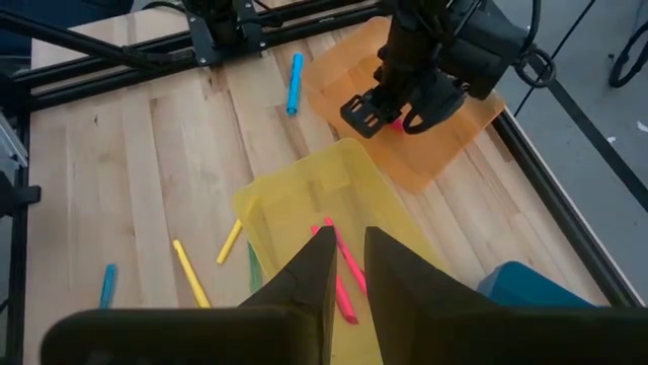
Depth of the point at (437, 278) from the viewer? 7.0 centimetres
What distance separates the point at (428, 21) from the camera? 31.4 centimetres
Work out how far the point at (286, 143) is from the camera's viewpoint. 52.3 centimetres
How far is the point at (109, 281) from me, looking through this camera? 43.8 centimetres
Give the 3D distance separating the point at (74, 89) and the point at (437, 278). 69.0 centimetres
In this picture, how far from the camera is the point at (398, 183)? 49.1 centimetres
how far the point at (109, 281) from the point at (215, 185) 18.9 centimetres
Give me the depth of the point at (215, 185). 49.6 centimetres
